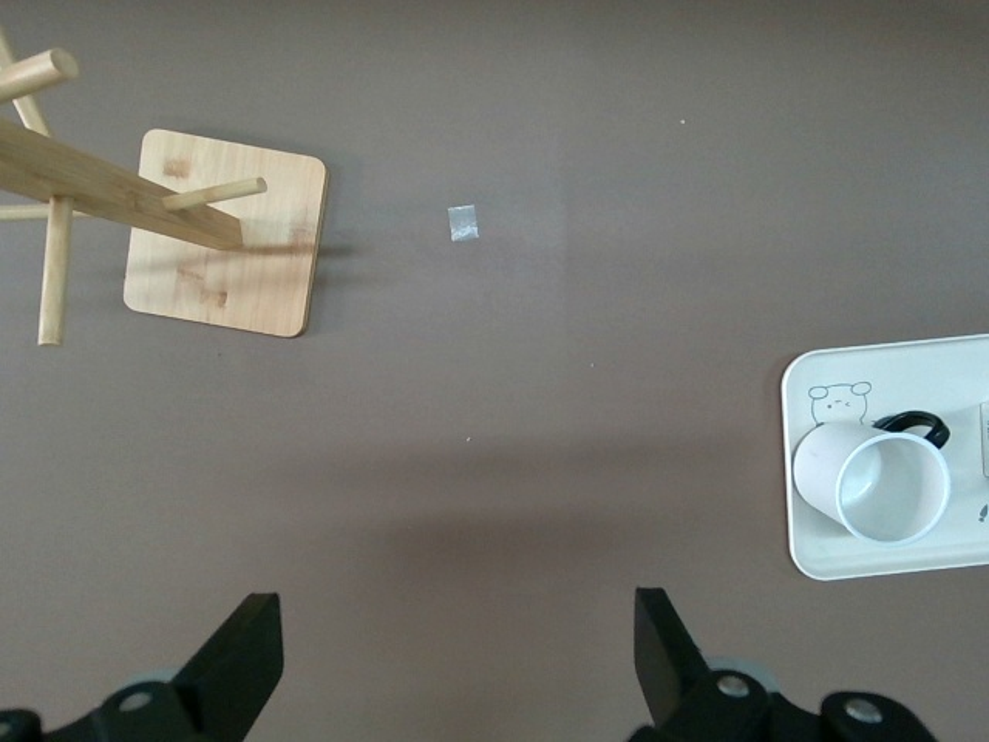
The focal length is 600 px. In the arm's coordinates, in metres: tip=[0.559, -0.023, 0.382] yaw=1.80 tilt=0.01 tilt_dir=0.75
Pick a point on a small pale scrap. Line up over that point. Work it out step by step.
Small pale scrap: pixel (461, 215)
Where the gripper would land: (485, 403)
Gap right in the image ~ -0.018 m
Gap up in the image ~ 0.169 m
Image right, in the arm's axes = (cos(yaw), sin(yaw)) = (cos(1.80), sin(1.80)) = (-0.227, 0.974)
Image up, in the arm's axes = (-sin(yaw), cos(yaw)) = (-0.974, -0.227)
Move = gap right * image right + gap up * image up = -0.018 * (-0.227, 0.974) + 0.169 * (-0.974, -0.227) = (-0.161, -0.056) m
Target = tip + move = (0.559, -0.023) + (-0.161, -0.056) = (0.398, -0.079) m
Length of the move = sqrt((-0.161)**2 + (-0.056)**2) = 0.170 m
Lined up to begin with (within 0.02 m)? 0.170 >= 0.02, so no
